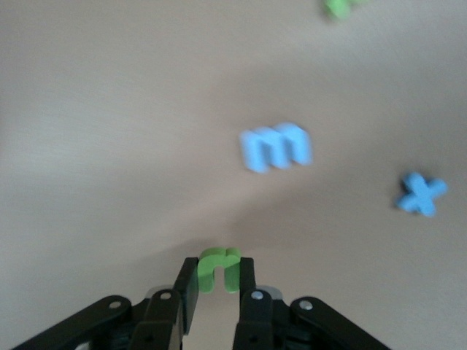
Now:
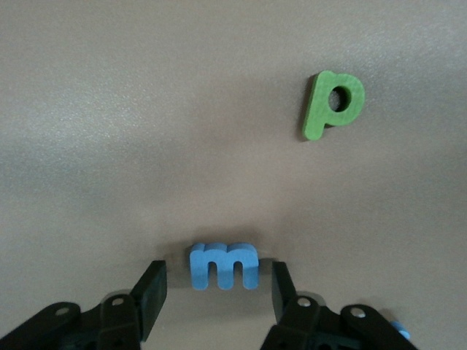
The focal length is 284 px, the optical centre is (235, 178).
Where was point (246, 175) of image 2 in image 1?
[284, 61]
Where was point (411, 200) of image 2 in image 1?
[431, 61]
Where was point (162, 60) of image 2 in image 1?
out of view
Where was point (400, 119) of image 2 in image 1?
out of view
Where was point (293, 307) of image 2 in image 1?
on the gripper
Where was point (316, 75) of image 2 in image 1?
out of view
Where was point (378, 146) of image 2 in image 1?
[395, 15]
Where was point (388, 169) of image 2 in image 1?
[406, 35]
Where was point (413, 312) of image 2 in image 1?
[446, 167]
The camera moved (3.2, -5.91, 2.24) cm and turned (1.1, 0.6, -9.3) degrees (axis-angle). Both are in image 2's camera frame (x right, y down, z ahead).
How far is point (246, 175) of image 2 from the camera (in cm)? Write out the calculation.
Same point in image 1: (284, 61)
Lens distortion: small
Without the rotation = (284, 61) rotated by (-1.1, -0.6, 9.3) degrees = (298, 77)
Disparity in y = 77 - 175 = -98 px
Pixels from centre = 77 - 178 = -101 px
Depth = (focal length × move down - pixels from centre × move ahead) / disparity = (284 × (-5.91) - (-101) × 2.24) / (-98) = (-1678.44 - (-226.24)) / (-98) = -1452.2 / (-98) = 14.8 cm
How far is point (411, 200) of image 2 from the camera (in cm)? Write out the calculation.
Same point in image 1: (431, 61)
Lens distortion: small
Without the rotation = (431, 61) rotated by (-1.1, -0.6, 9.3) degrees = (441, 101)
Disparity in y = 101 - 200 = -99 px
Pixels from centre = 101 - 178 = -77 px
Depth = (focal length × move down - pixels from centre × move ahead) / disparity = (284 × (-5.91) - (-77) × 2.24) / (-99) = (-1678.44 - (-172.48)) / (-99) = -1505.96 / (-99) = 15.2 cm
